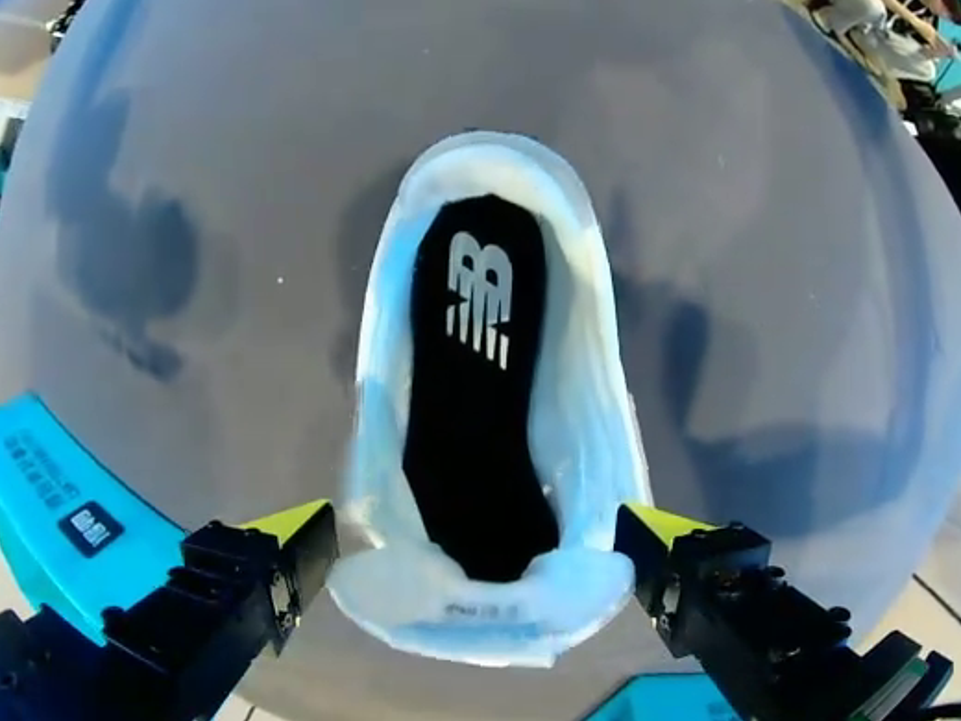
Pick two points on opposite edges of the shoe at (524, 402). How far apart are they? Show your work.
Real span ~ 9.8 cm
Edge pixels: (357, 382), (632, 416)
Span in pixels = sqrt((632 - 357)**2 + (416 - 382)**2) = 277 px
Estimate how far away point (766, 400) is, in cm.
21.3
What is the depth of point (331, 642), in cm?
26.5
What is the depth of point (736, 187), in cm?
18.9
